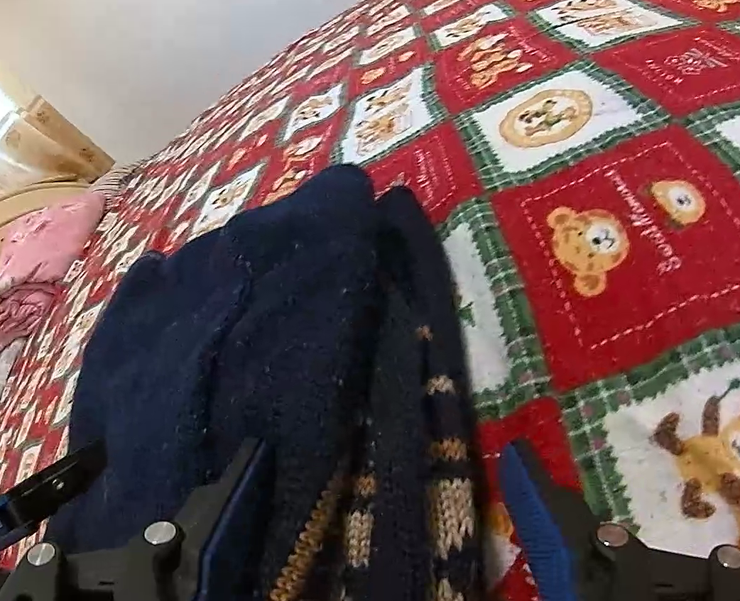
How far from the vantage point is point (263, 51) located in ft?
5.687

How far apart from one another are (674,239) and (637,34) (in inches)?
7.51

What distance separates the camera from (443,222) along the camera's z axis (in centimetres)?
19.9

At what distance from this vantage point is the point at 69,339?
1.909ft

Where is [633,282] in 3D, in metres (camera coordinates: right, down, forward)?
(0.086, -0.008, 0.125)

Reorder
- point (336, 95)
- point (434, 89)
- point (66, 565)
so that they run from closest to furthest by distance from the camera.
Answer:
1. point (66, 565)
2. point (434, 89)
3. point (336, 95)

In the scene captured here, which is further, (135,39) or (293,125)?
(135,39)

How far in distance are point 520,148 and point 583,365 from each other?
0.409 feet

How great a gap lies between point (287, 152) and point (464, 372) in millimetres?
332

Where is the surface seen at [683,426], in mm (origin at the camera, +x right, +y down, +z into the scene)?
(84, 32, 92)

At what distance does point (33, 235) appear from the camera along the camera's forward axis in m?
1.097

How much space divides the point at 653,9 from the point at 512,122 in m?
0.178

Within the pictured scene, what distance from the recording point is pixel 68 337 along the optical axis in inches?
23.73

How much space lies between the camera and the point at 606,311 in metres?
0.125

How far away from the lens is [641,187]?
143mm

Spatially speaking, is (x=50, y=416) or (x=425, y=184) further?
(x=50, y=416)

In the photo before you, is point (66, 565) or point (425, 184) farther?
point (425, 184)

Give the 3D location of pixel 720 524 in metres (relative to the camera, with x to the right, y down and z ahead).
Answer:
(0.088, 0.054, 0.072)

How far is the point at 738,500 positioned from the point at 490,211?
0.147 m

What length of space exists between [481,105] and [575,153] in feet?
0.316

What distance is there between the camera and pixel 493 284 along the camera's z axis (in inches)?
6.23

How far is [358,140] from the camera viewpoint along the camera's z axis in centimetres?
32.5

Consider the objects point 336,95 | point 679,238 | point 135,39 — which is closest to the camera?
point 679,238
